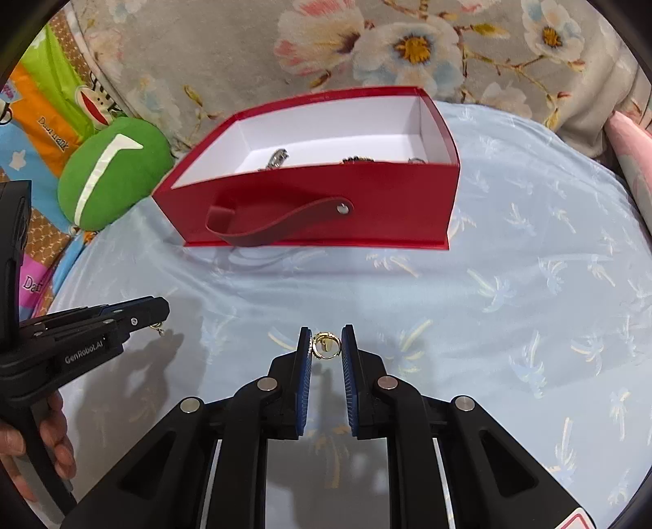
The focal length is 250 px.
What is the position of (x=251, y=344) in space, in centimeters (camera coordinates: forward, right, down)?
(19.8, -6.3, 5.9)

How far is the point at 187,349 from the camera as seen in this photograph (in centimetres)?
20.3

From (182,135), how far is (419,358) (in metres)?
0.71

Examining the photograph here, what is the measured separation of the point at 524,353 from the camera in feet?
0.48

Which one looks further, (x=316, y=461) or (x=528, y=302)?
(x=528, y=302)

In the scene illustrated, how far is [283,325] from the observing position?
0.20 meters

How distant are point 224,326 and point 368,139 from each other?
0.35 meters

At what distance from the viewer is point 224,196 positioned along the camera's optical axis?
0.739 ft

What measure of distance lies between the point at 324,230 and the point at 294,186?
57 mm

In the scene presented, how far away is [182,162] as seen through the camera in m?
0.28

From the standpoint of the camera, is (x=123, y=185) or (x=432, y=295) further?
(x=123, y=185)

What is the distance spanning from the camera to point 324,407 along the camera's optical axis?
0.513 feet

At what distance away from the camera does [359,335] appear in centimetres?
18.8

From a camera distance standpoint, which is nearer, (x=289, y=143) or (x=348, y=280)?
(x=348, y=280)

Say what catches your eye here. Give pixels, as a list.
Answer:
- gold ring-shaped earring [326, 345]

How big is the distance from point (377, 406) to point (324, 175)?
169mm

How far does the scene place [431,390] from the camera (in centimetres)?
14.9

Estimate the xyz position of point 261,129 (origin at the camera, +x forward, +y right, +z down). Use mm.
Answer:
(395, -121, -262)
